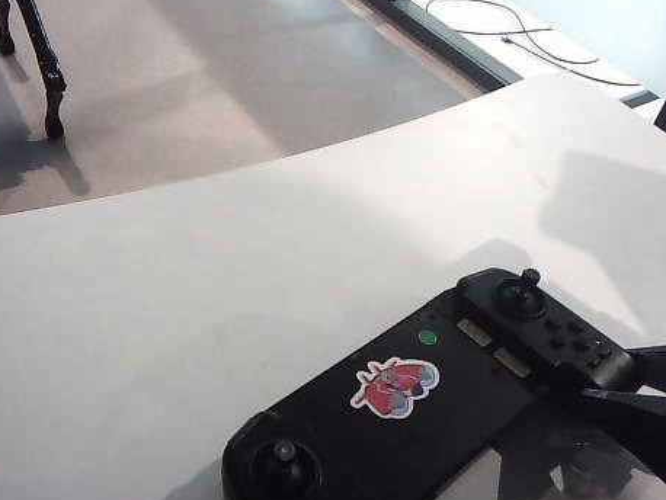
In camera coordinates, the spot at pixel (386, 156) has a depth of 0.54m.
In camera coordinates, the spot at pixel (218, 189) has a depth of 0.49m.
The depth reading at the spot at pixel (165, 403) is 0.35m.
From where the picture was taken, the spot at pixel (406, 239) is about 0.47m away.
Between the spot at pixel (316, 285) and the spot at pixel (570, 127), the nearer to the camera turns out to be the spot at pixel (316, 285).
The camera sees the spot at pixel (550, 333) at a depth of 0.37m.
